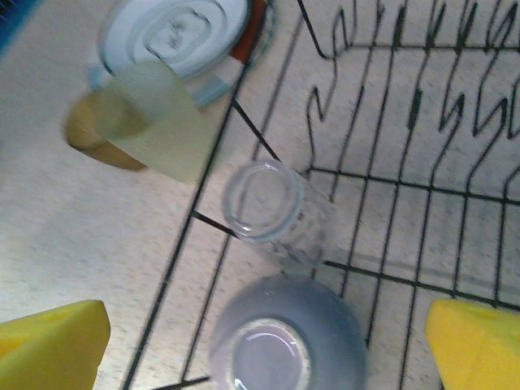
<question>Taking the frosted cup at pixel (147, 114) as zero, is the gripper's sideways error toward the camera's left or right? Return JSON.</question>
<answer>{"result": "right"}</answer>
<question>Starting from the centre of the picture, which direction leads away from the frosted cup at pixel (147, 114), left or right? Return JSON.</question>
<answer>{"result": "right"}</answer>
